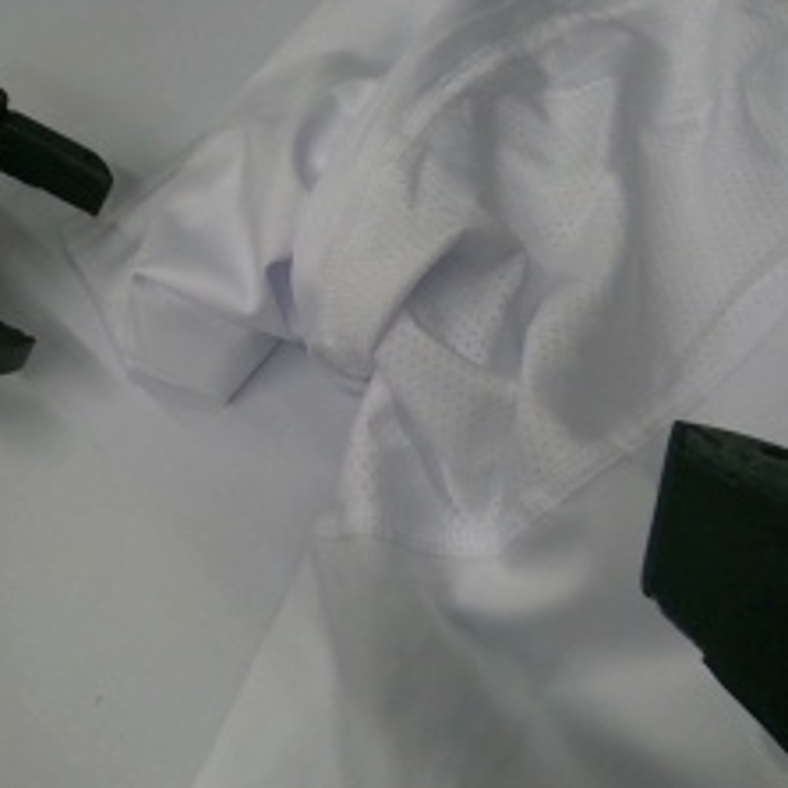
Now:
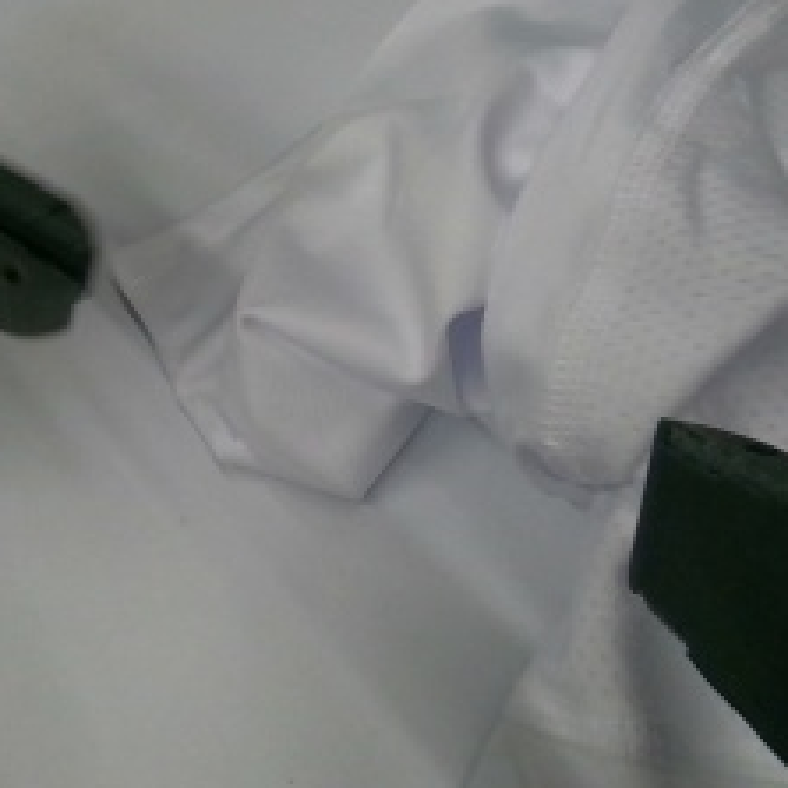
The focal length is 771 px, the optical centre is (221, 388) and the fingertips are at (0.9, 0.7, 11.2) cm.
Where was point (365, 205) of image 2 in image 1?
[226, 192]
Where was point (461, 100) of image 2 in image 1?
[292, 116]
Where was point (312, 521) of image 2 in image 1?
[191, 425]
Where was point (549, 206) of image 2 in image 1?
[333, 187]
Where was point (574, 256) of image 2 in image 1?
[343, 218]
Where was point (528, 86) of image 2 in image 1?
[333, 106]
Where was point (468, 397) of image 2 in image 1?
[290, 324]
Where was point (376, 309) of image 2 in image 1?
[228, 264]
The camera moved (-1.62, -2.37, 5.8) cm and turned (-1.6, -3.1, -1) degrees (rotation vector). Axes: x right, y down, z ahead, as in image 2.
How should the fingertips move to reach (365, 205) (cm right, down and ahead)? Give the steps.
In image 1: (226, 192)
Lens distortion: small
Without the rotation = (226, 192) rotated by (1.6, 3.1, 1) degrees = (272, 169)
Shift in x = 272 − 365 = -93 px
Pixels from centre = 272 − 221 = 51 px
Depth = (focal length × move right − pixels from centre × move ahead) ÷ shift = (771 × (-1.62) − 51 × 5.8) ÷ (-93) = (-1249.02 − 295.8) ÷ (-93) = -1544.82 ÷ (-93) = 16.6 cm
Right of the camera = (x − centre x) × depth ÷ focal length = (365 − 221) × 16.6 ÷ 771 = 3.1 cm
Down from the camera = (y − centre y) × depth ÷ focal length = (205 − 388) × 16.6 ÷ 771 = -3.9 cm
From the fingertips = (right, down, depth) − fingertips = (3.1, -3.9, 16.6) − (0.9, 0.7, 11.2) = (2.2, -4.6, 5.4) cm
Between the fingers? no
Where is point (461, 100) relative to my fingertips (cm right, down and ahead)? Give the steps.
In image 1: (292, 116)
Lens distortion: small
Without the rotation = (292, 116) rotated by (1.6, 3.1, 1) degrees = (340, 91)
Shift in x = 340 − 461 = -121 px
Pixels from centre = 340 − 221 = 119 px
Depth = (focal length × move right − pixels from centre × move ahead) ÷ shift = (771 × (-1.62) − 119 × 5.8) ÷ (-121) = (-1249.02 − 690.2) ÷ (-121) = -1939.22 ÷ (-121) = 16.0 cm
Right of the camera = (x − centre x) × depth ÷ focal length = (461 − 221) × 16.0 ÷ 771 = 5.0 cm
Down from the camera = (y − centre y) × depth ÷ focal length = (100 − 388) × 16.0 ÷ 771 = -6.0 cm
From the fingertips = (right, down, depth) − fingertips = (5.0, -6.0, 16.0) − (0.9, 0.7, 11.2) = (4.1, -6.7, 4.8) cm
Between the fingers? no
